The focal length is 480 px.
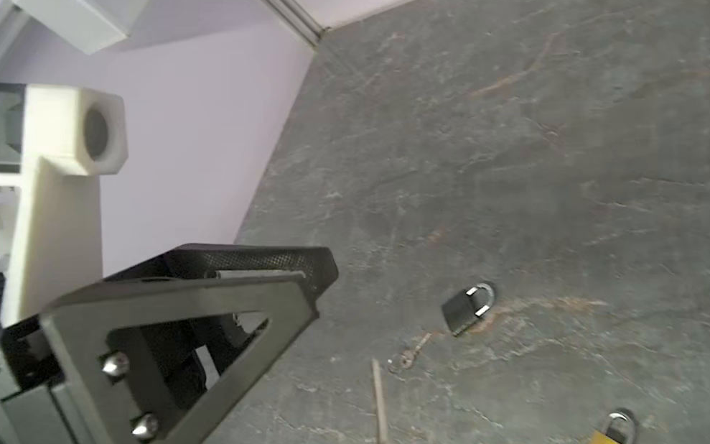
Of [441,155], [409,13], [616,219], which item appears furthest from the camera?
[409,13]

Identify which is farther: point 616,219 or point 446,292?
point 446,292

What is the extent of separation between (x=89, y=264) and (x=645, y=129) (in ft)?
1.348

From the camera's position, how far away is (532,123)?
1.575ft

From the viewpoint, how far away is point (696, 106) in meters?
0.370

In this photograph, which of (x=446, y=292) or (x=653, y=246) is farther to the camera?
(x=446, y=292)

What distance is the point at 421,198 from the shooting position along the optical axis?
54.6cm

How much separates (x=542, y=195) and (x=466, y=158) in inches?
4.29

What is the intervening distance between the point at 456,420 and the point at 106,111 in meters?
0.340

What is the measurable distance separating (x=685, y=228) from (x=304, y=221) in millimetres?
471

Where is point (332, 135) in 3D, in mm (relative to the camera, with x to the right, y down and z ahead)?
(-31, -124, 736)

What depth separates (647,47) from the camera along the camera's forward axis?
1.388 feet

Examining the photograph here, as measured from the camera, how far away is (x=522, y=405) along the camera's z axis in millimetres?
372

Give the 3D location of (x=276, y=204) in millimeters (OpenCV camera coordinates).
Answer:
(-119, -27, 765)

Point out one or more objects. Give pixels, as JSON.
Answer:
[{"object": "key", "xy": [380, 405]}]

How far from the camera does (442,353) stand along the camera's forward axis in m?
0.443

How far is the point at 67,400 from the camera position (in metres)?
0.156

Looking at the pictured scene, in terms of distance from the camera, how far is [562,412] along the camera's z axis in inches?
13.73
